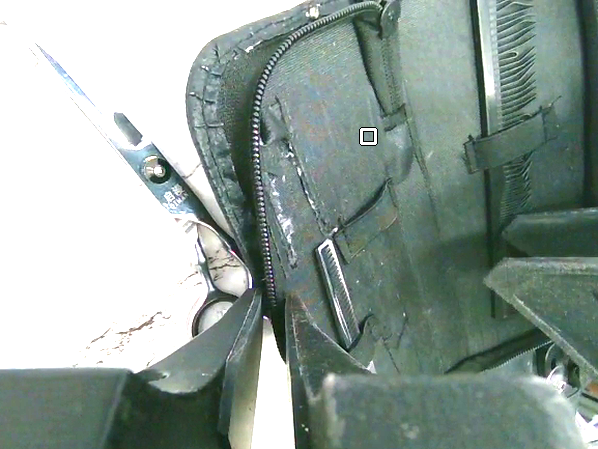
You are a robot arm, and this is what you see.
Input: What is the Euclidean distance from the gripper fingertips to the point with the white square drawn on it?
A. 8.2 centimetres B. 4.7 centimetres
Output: A
